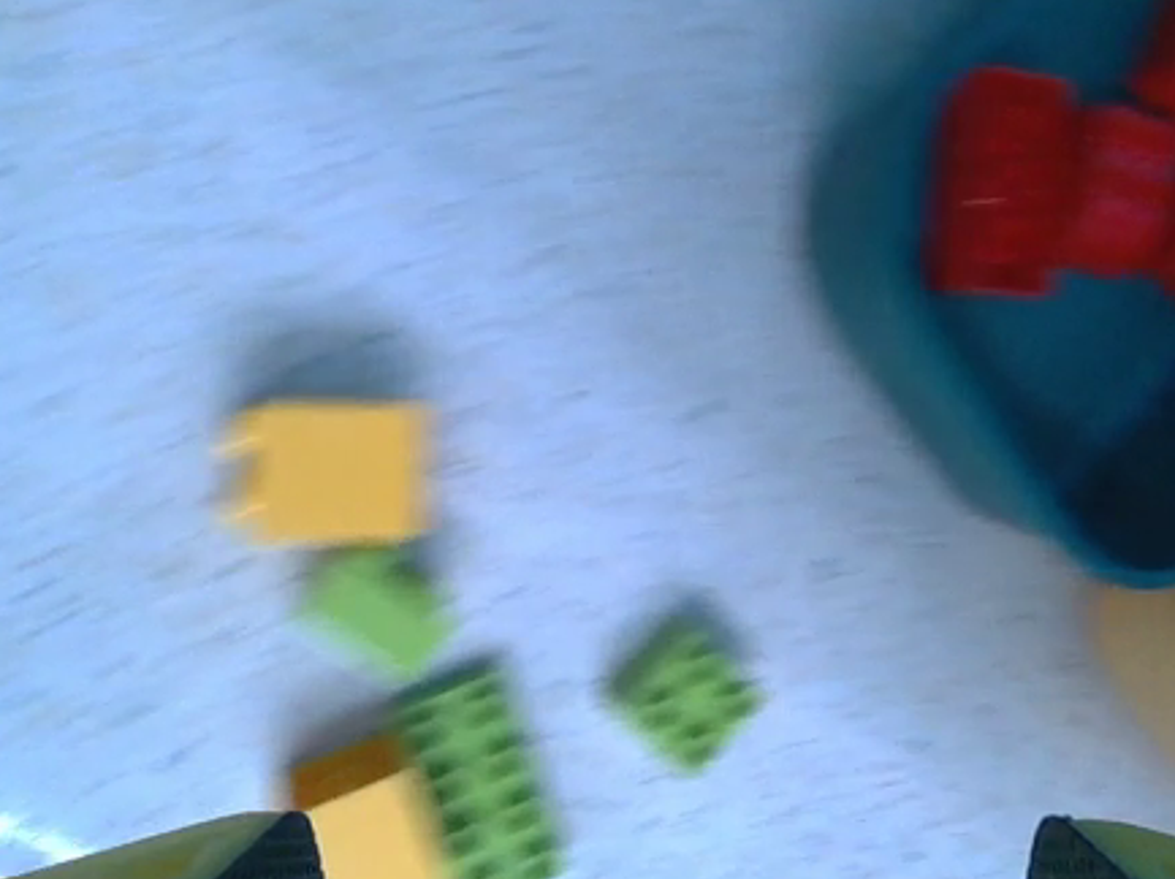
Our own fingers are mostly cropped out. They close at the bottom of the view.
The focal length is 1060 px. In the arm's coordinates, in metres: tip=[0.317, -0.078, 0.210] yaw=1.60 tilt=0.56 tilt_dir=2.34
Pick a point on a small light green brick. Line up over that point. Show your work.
Small light green brick: pixel (373, 600)
Where the gripper would land: (377, 561)
Gap right in the picture ≈ -0.001 m
Gap up in the picture ≈ -0.009 m
Picture right, in the arm's axes = (cos(yaw), sin(yaw)) = (cos(1.60), sin(1.60)) = (-0.029, 1.000)
Picture up, in the arm's axes = (-sin(yaw), cos(yaw)) = (-1.000, -0.029)
Move = gap right * picture right + gap up * picture up = -0.001 * (-0.029, 1.000) + (-0.009) * (-1.000, -0.029) = (0.009, -0.001) m
New position = tip + move = (0.317, -0.078) + (0.009, -0.001) = (0.326, -0.079) m
Length of the move = sqrt(0.009^2 + (-0.001)^2) = 0.009 m
Lined up to begin with (within 0.02 m)? 0.009 < 0.02, so yes
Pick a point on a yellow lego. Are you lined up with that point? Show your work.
Yellow lego: pixel (329, 470)
Where the gripper would land: (377, 561)
Gap right in the picture ≈ -0.009 m
Gap up in the picture ≈ 0.021 m
Picture right, in the arm's axes = (cos(yaw), sin(yaw)) = (cos(1.60), sin(1.60)) = (-0.029, 1.000)
Picture up, in the arm's axes = (-sin(yaw), cos(yaw)) = (-1.000, -0.029)
Move = gap right * picture right + gap up * picture up = -0.009 * (-0.029, 1.000) + 0.021 * (-1.000, -0.029) = (-0.021, -0.010) m
New position = tip + move = (0.317, -0.078) + (-0.021, -0.010) = (0.296, -0.088) m
Length of the move = sqrt((-0.021)^2 + (-0.010)^2) = 0.023 m
Lined up (within 0.02 m)? 0.023 >= 0.02, so no
